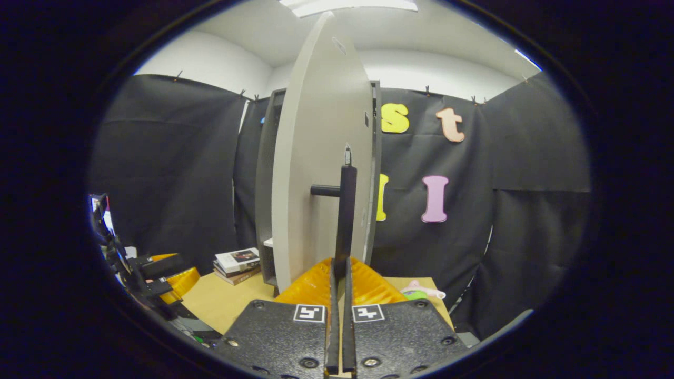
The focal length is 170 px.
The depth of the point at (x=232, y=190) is 113.3 centimeters.
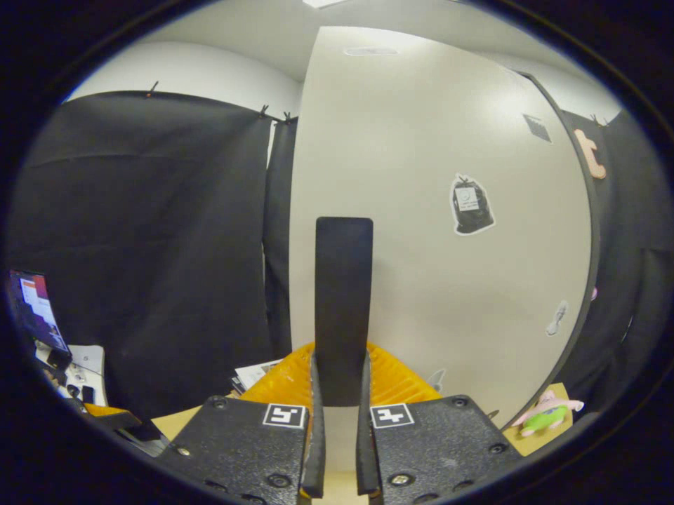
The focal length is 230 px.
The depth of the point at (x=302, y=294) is 15.8 centimeters.
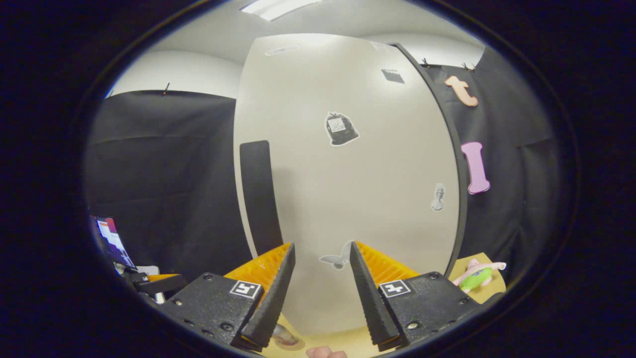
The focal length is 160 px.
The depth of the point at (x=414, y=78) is 22.4 centimeters.
